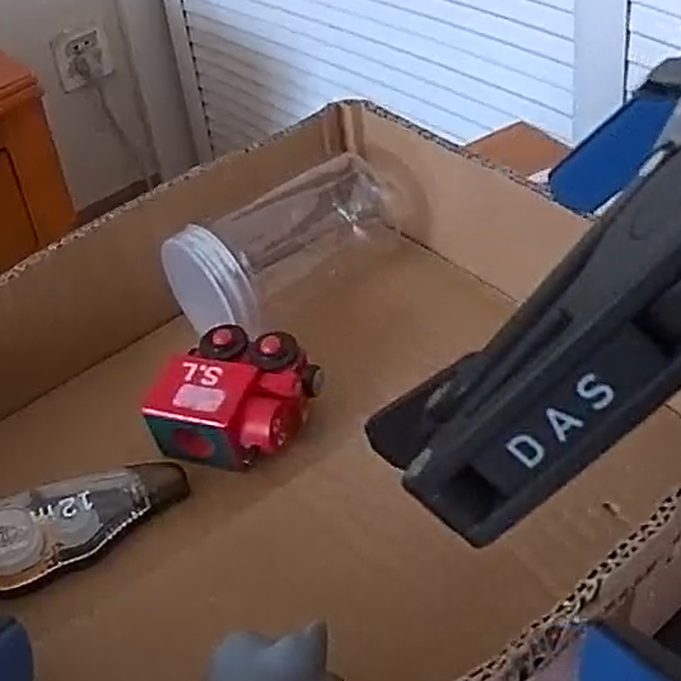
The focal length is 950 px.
> In this image, would the brown cardboard box at 15,391 be right or left of the red toy train engine?
Left
> At a 5 inches opening, is the red toy train engine narrow enough for the gripper fingers?
Yes
